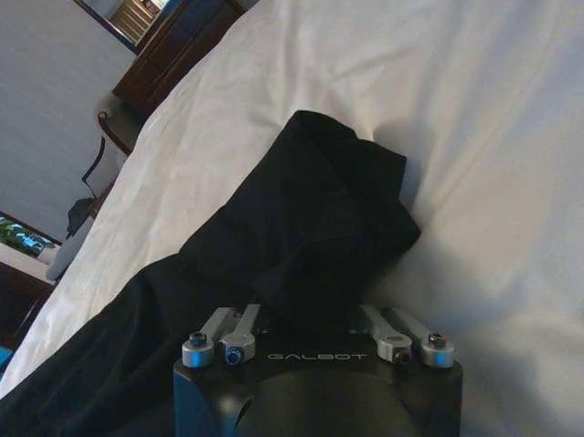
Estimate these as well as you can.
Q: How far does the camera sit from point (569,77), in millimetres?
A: 148 millimetres
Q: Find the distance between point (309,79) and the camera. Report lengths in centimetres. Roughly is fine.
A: 38 centimetres
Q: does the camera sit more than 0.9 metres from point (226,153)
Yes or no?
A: No
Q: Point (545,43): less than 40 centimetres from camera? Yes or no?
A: Yes
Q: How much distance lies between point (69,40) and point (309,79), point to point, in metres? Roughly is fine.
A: 3.39 metres
